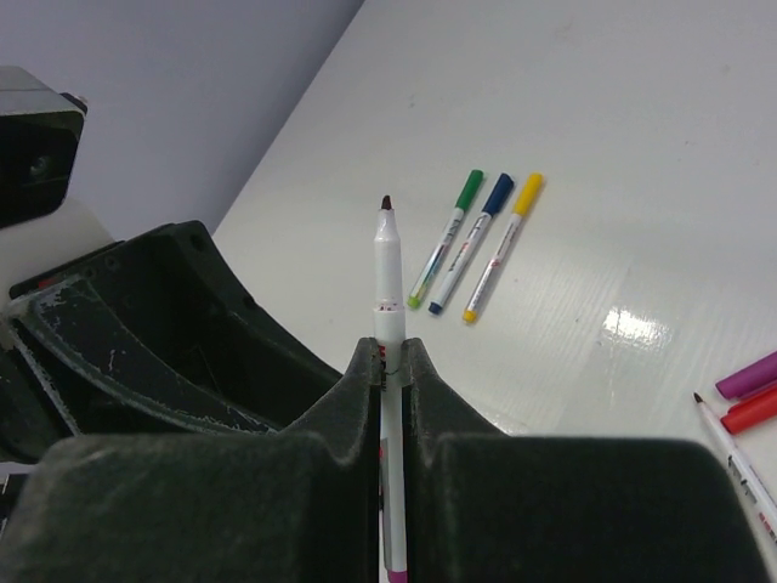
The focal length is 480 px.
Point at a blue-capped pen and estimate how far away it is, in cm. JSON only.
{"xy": [500, 193], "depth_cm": 41.9}
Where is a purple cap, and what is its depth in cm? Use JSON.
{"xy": [754, 377], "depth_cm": 26.4}
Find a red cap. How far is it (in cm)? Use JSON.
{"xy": [759, 407], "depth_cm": 25.7}
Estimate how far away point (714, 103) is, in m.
0.36
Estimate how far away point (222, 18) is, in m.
0.64
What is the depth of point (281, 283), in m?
0.54
